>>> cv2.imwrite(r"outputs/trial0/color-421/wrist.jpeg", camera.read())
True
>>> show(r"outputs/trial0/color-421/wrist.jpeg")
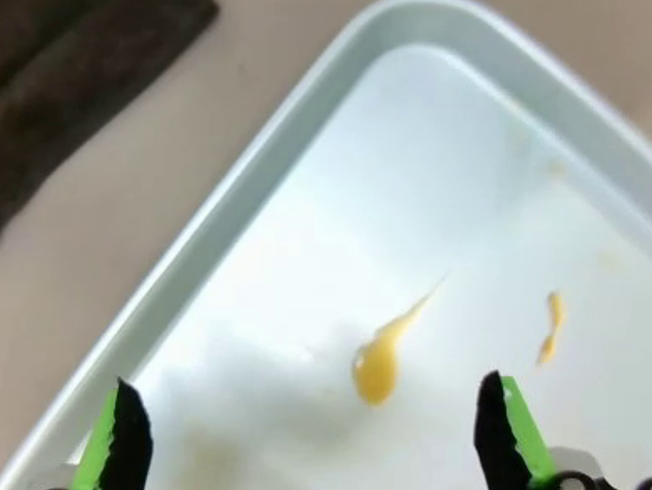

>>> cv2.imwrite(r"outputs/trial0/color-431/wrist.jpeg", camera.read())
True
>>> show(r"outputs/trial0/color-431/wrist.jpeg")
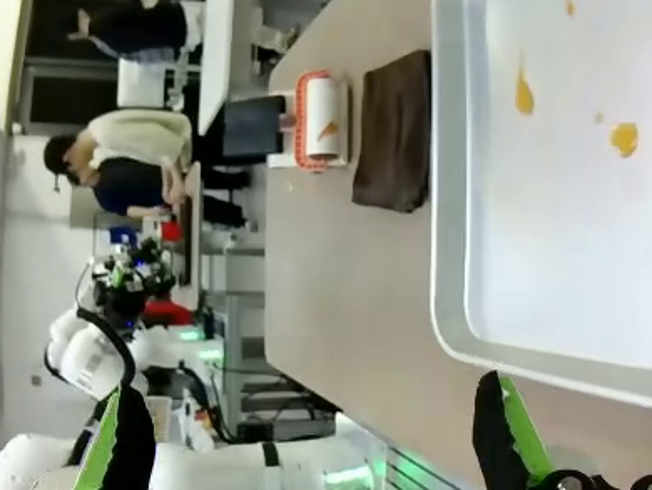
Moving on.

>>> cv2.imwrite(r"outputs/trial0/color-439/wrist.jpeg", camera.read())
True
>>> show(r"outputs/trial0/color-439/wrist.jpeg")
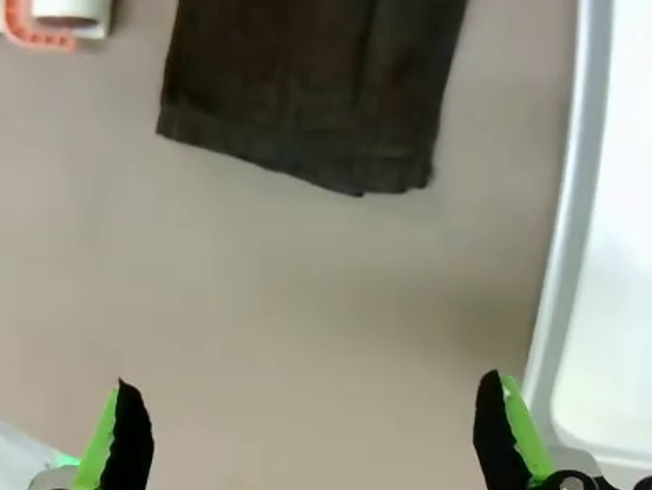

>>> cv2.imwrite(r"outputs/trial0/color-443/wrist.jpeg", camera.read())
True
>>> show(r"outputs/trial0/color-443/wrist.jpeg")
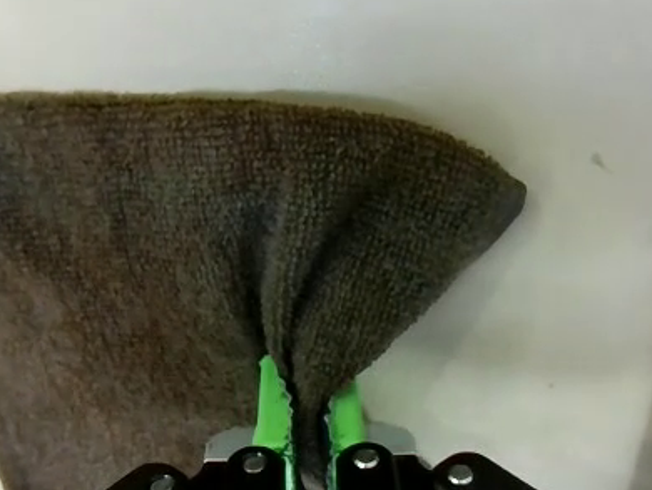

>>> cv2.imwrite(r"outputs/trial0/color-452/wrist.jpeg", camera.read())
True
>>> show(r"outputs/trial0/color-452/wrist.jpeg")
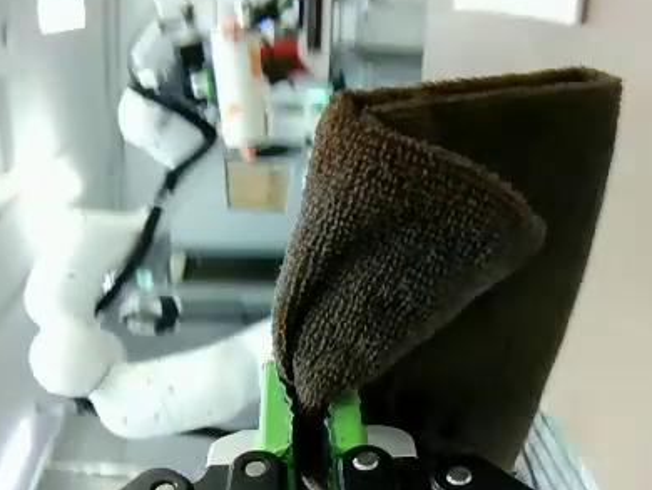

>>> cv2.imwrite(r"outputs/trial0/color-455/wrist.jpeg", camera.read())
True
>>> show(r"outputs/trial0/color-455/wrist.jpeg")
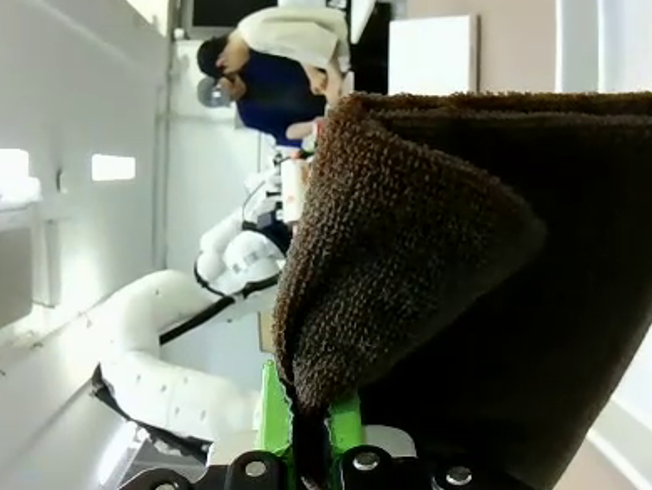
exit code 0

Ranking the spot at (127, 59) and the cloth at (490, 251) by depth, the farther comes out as the spot at (127, 59).
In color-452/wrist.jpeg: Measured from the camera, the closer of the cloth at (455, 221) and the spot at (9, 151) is the cloth at (455, 221).
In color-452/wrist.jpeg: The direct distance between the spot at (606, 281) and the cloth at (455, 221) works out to 385 mm.
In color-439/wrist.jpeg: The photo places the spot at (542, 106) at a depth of 276 mm.
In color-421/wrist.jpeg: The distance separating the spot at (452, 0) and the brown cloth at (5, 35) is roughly 197 mm.
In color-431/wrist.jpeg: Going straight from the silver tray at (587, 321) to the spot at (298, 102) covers 546 mm.
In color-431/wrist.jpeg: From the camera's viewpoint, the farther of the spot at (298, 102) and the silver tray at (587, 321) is the spot at (298, 102).
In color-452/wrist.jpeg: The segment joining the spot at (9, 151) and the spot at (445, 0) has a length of 3147 mm.
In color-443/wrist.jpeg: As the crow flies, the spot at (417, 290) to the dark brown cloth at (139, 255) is 65 mm.
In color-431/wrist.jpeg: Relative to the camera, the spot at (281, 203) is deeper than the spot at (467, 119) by 624 mm.
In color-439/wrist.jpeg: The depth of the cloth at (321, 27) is 298 mm.
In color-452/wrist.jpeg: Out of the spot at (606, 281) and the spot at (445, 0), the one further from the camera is the spot at (445, 0).
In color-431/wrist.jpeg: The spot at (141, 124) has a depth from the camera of 2553 mm.
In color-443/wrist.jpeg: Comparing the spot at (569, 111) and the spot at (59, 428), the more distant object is the spot at (59, 428).
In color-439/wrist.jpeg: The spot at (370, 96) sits 293 mm from the camera.
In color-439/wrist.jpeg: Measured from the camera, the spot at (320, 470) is 359 mm away.
